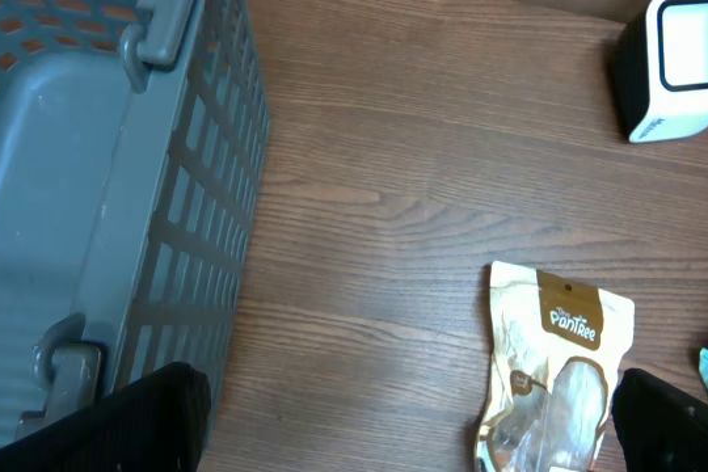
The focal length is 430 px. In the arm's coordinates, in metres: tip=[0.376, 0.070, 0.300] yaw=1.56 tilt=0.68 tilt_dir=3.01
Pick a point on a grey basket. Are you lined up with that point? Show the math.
Grey basket: at (156, 113)
Where the gripper would land if lowered vertically: (371, 346)
Error right in the picture ≈ -0.090 m
Error up in the picture ≈ 0.092 m
Picture right, in the arm's axes = (cos(yaw), sin(yaw)) = (cos(1.56), sin(1.56)) = (0.011, 1.000)
Picture up, in the arm's axes = (-sin(yaw), cos(yaw)) = (-1.000, 0.011)
Move = error right × picture right + error up × picture up = -0.090 × (0.011, 1.000) + 0.092 × (-1.000, 0.011) = (-0.093, -0.089) m
New position = tip + move = (0.376, 0.070) + (-0.093, -0.089) = (0.283, -0.019) m
Length of the move = √((-0.093)² + (-0.089)²) = 0.129 m
Lined up (within 0.02 m)? 0.129 ≥ 0.02, so no
